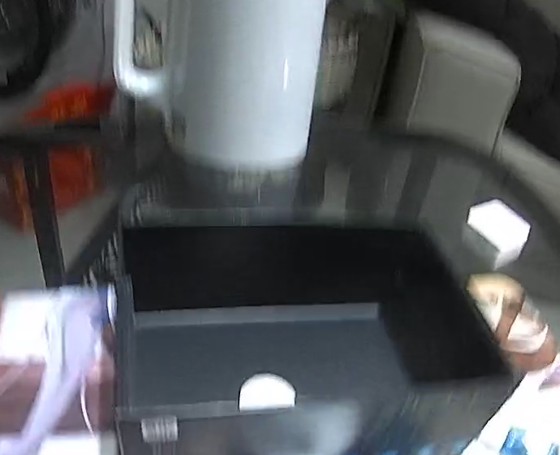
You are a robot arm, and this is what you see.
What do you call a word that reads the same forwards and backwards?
A palindrome

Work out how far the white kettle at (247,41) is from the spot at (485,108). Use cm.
60.5 centimetres

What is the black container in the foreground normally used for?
Holding or storing things

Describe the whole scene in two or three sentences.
An open black box sits on a dark, glossy table, with a large white vessel with a handle behind it. A small white block and some colourful items lie near the sides of the box. Pale upholstered furniture and something red can be seen in the background.

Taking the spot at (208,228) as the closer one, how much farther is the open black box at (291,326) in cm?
3.9 centimetres

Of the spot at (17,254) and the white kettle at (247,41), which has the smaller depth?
the spot at (17,254)

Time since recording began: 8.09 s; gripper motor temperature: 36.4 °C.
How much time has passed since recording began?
8.09 s have passed since recording began.

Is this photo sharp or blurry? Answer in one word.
Blurry

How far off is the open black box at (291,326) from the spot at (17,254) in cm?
20.3 centimetres

